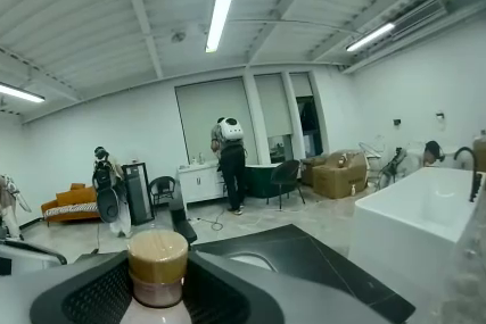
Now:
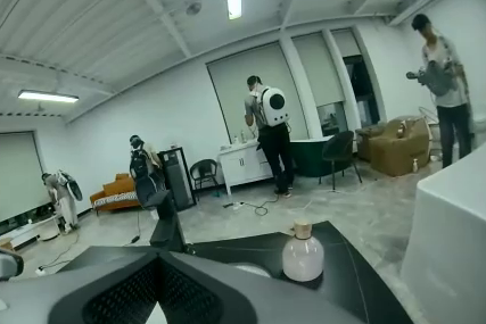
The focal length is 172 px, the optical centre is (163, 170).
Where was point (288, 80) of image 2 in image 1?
[245, 111]
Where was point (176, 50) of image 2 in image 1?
[150, 70]
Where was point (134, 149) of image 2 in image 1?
[99, 160]
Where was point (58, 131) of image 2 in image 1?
[14, 130]
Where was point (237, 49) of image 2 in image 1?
[205, 78]
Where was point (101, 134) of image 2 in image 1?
[61, 140]
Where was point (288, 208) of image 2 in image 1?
[241, 224]
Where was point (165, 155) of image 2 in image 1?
[128, 168]
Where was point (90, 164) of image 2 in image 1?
[45, 170]
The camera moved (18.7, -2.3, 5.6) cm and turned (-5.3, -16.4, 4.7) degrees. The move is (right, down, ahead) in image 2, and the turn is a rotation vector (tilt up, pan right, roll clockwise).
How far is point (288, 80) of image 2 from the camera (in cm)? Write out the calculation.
Same point in image 1: (245, 111)
Lens distortion: too large to triangulate
Depth ≈ 267.6 cm
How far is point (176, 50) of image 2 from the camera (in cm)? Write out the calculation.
Same point in image 1: (150, 70)
Lens distortion: too large to triangulate
Depth ≈ 293.9 cm
